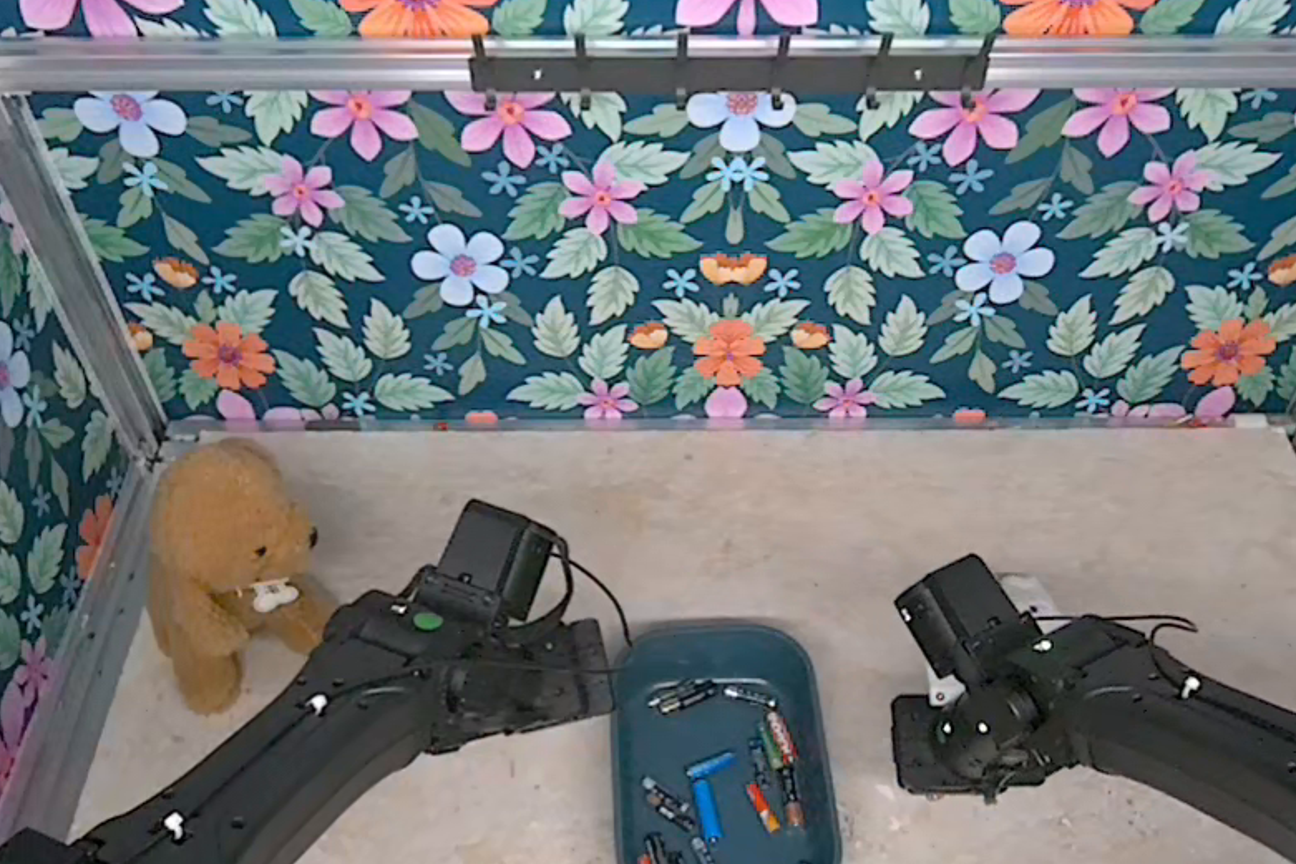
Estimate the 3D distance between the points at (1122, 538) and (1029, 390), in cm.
18.8
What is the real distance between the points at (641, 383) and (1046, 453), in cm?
41.4
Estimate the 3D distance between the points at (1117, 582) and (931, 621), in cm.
43.3
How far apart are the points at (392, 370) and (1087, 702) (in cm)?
79.7
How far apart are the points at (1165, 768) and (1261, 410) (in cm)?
78.8
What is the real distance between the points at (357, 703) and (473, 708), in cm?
8.6
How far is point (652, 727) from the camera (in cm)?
100.8
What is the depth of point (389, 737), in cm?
59.2
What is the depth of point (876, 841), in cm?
95.1
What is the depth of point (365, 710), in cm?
57.6
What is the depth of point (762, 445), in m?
1.225
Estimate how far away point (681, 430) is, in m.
1.260
